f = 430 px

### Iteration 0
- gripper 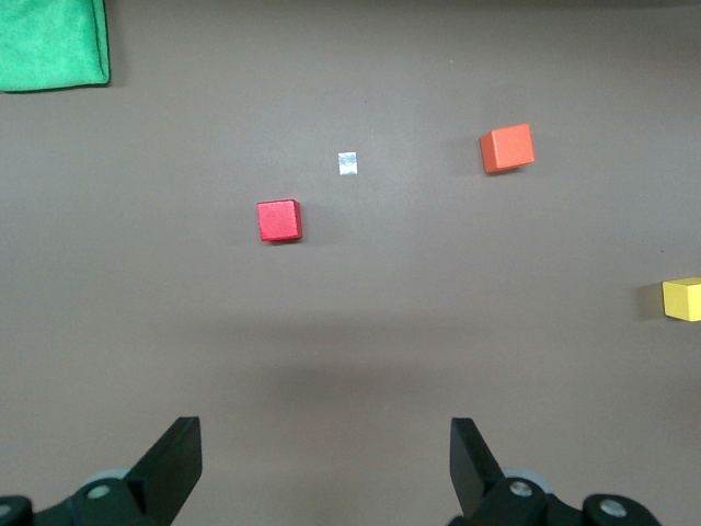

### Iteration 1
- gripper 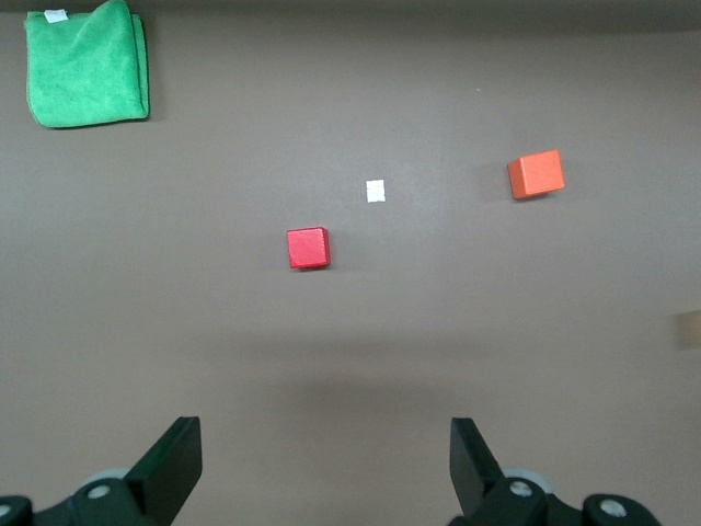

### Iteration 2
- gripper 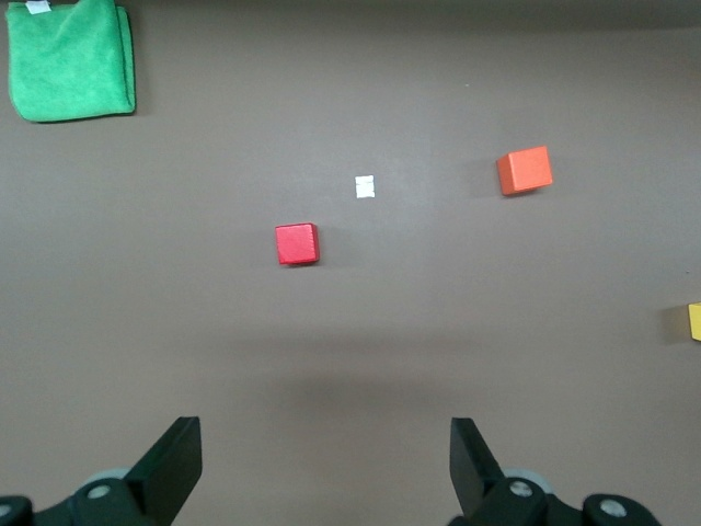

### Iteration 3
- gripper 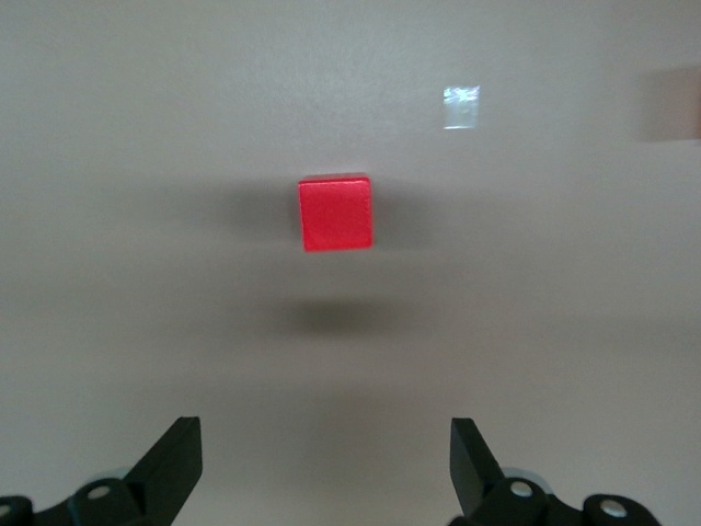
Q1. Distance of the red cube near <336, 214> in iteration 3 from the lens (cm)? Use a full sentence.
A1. The red cube near <336, 214> in iteration 3 appears at a camera distance of 29.8 centimetres.

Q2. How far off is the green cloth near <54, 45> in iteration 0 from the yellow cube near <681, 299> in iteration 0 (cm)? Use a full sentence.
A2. Measured in 3D, the distance from the yellow cube near <681, 299> in iteration 0 to the green cloth near <54, 45> in iteration 0 is 89.9 centimetres.

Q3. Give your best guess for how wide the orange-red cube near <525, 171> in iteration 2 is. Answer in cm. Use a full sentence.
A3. The width of the orange-red cube near <525, 171> in iteration 2 is 6.3 centimetres.

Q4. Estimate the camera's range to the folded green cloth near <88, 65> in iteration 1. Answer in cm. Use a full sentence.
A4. Seen from the camera, the folded green cloth near <88, 65> in iteration 1 lies at a depth of 58.1 centimetres.

